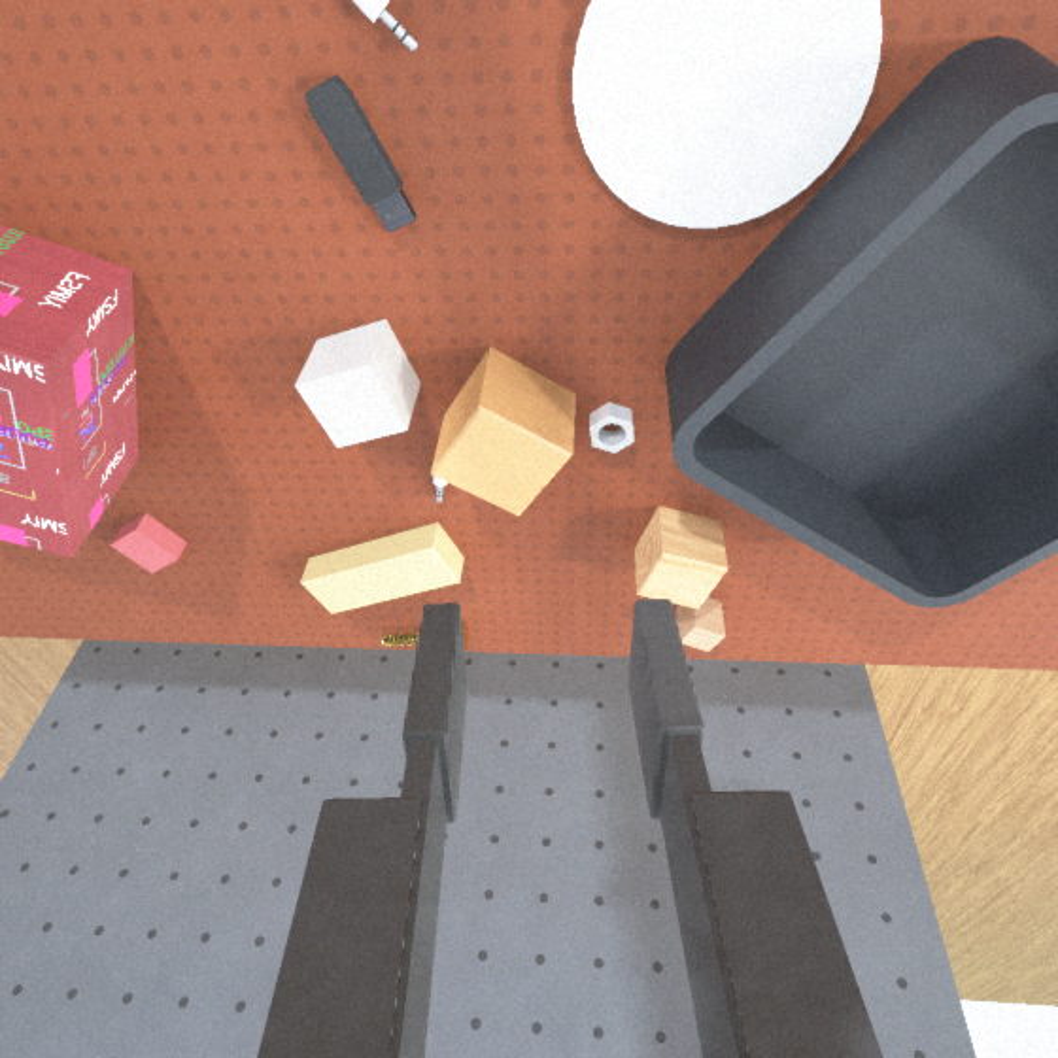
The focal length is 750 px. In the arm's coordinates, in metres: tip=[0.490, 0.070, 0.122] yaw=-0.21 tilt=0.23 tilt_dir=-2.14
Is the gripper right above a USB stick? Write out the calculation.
USB stick: at (359, 152)
Where the gripper would land: (574, 224)
Error right in the picture: about -0.075 m
Error up in the picture: about 0.028 m
Picture right, in the arm's axes = (cos(yaw), sin(yaw)) = (cos(-0.21), sin(-0.21)) = (0.978, -0.208)
Picture up, in the arm's axes = (-sin(yaw), cos(yaw)) = (0.208, 0.978)
Move = error right * picture right + error up * picture up = -0.075 * (0.978, -0.208) + 0.028 * (0.208, 0.978) = (-0.068, 0.043) m
New position = tip + move = (0.490, 0.070) + (-0.068, 0.043) = (0.422, 0.113) m
Distance to move = sqrt((-0.068)^2 + 0.043^2) = 0.080 m
Lined up (within 0.02 m)? 0.080 >= 0.02, so no
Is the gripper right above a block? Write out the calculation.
Block: at (505, 433)
Where the gripper would land: (574, 224)
Error right in the picture: about -0.025 m
Error up in the picture: about -0.067 m
Picture right, in the arm's axes = (cos(yaw), sin(yaw)) = (cos(-0.21), sin(-0.21)) = (0.978, -0.208)
Picture up, in the arm's axes = (-sin(yaw), cos(yaw)) = (0.208, 0.978)
Move = error right * picture right + error up * picture up = -0.025 * (0.978, -0.208) + (-0.067) * (0.208, 0.978) = (-0.038, -0.060) m
New position = tip + move = (0.490, 0.070) + (-0.038, -0.060) = (0.452, 0.010) m
Distance to move = sqrt((-0.038)^2 + (-0.060)^2) = 0.071 m
Lined up (within 0.02 m)? 0.071 >= 0.02, so no
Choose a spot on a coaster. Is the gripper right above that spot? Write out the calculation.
Coaster: at (720, 99)
Where the gripper would land: (574, 224)
Error right in the picture: about 0.047 m
Error up in the picture: about 0.045 m
Picture right, in the arm's axes = (cos(yaw), sin(yaw)) = (cos(-0.21), sin(-0.21)) = (0.978, -0.208)
Picture up, in the arm's axes = (-sin(yaw), cos(yaw)) = (0.208, 0.978)
Move = error right * picture right + error up * picture up = 0.047 * (0.978, -0.208) + 0.045 * (0.208, 0.978) = (0.055, 0.034) m
New position = tip + move = (0.490, 0.070) + (0.055, 0.034) = (0.545, 0.104) m
Distance to move = sqrt(0.055^2 + 0.034^2) = 0.065 m
Lined up (within 0.02 m)? 0.065 >= 0.02, so no
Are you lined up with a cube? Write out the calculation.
Cube: at (359, 384)
Where the gripper would land: (574, 224)
Error right in the picture: about -0.084 m
Error up in the picture: about -0.053 m
Picture right, in the arm's axes = (cos(yaw), sin(yaw)) = (cos(-0.21), sin(-0.21)) = (0.978, -0.208)
Picture up, in the arm's axes = (-sin(yaw), cos(yaw)) = (0.208, 0.978)
Move = error right * picture right + error up * picture up = -0.084 * (0.978, -0.208) + (-0.053) * (0.208, 0.978) = (-0.093, -0.034) m
New position = tip + move = (0.490, 0.070) + (-0.093, -0.034) = (0.397, 0.036) m
Distance to move = sqrt((-0.093)^2 + (-0.034)^2) = 0.099 m
Lined up (within 0.02 m)? 0.099 >= 0.02, so no
